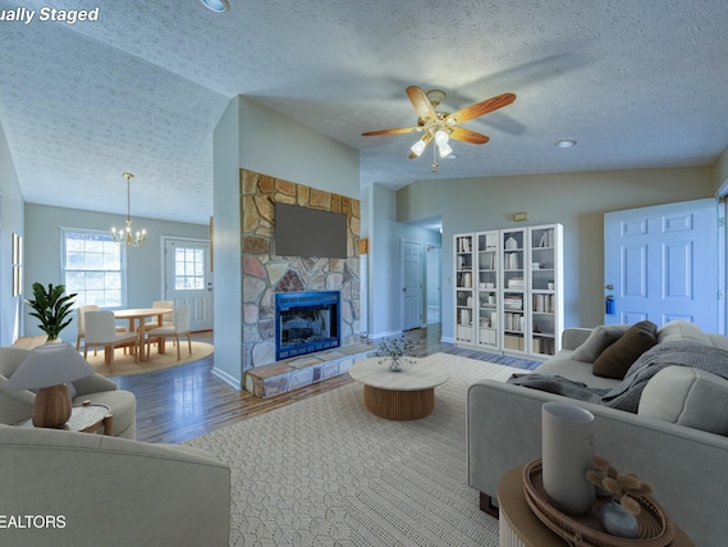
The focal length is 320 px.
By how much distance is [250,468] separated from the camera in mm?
1998

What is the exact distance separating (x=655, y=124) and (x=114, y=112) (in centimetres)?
513

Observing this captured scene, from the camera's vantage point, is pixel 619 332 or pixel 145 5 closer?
pixel 145 5

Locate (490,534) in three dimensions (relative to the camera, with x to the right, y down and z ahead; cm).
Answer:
(59, 121, 150)

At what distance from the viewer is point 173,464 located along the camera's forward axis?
41.6 inches

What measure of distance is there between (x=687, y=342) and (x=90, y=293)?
26.5ft

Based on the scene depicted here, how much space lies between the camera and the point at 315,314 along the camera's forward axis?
4136mm

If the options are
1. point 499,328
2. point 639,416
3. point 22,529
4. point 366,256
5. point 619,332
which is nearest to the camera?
point 22,529

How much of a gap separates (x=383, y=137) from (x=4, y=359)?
3.75 meters

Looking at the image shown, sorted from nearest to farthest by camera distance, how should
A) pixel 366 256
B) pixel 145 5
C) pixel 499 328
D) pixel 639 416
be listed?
1. pixel 639 416
2. pixel 145 5
3. pixel 499 328
4. pixel 366 256

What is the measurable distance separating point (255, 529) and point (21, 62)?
12.7 feet

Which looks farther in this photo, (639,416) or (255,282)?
(255,282)

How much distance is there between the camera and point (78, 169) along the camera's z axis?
438cm

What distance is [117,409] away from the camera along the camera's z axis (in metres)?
1.84

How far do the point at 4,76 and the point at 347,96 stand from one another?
9.68 feet

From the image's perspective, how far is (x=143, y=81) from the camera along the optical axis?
2.88 m

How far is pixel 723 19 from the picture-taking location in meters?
1.67

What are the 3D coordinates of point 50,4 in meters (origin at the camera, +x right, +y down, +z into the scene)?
(-2.05, -1.76, 2.06)

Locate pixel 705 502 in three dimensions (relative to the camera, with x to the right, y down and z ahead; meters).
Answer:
(1.12, 0.75, 1.07)

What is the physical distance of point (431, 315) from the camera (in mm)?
8058

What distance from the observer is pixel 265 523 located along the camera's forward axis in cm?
157

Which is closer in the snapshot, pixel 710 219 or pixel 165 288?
pixel 710 219

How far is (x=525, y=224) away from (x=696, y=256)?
6.27 ft
